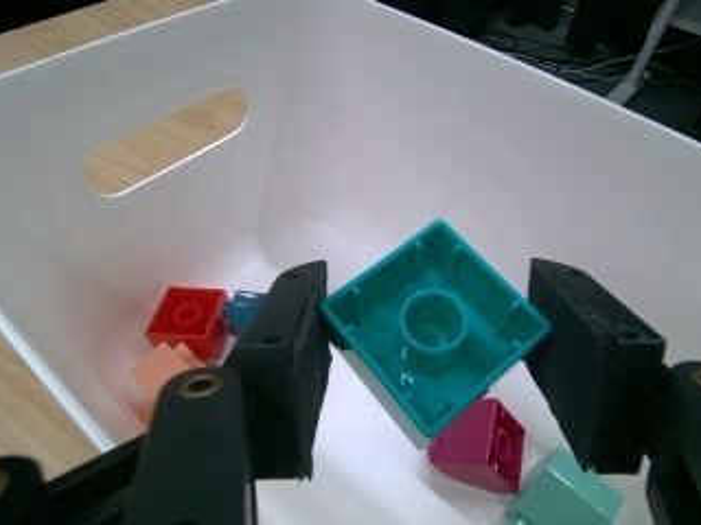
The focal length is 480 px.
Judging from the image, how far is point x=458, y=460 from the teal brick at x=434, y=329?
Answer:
13.3 centimetres.
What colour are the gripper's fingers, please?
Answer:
Black
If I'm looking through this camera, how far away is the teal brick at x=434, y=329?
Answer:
9.9 centimetres.
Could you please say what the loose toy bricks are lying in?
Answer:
A white plastic bin
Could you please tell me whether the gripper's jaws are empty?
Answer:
No, they aren't empty.
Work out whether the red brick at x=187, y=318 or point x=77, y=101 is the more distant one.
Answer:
The red brick at x=187, y=318.
